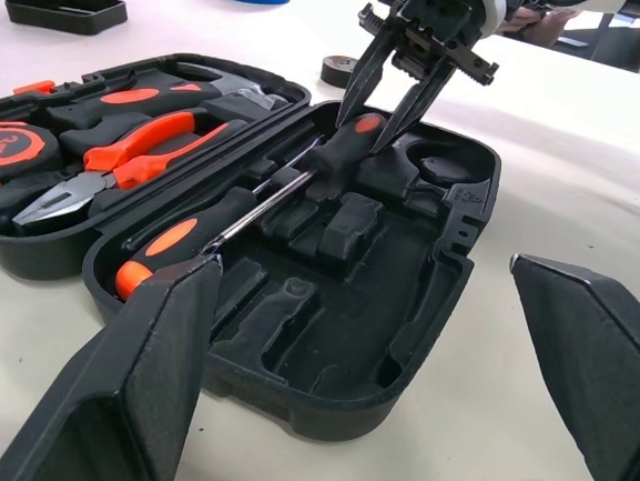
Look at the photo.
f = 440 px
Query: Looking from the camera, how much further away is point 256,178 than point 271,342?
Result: 86 mm
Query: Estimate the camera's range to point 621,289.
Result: 73 mm
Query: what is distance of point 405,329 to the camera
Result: 172 mm
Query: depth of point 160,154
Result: 251 mm
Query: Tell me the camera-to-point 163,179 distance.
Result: 221 mm
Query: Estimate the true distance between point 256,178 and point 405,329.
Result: 122 mm
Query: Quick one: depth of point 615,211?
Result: 310 mm
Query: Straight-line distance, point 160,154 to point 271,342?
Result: 144 mm
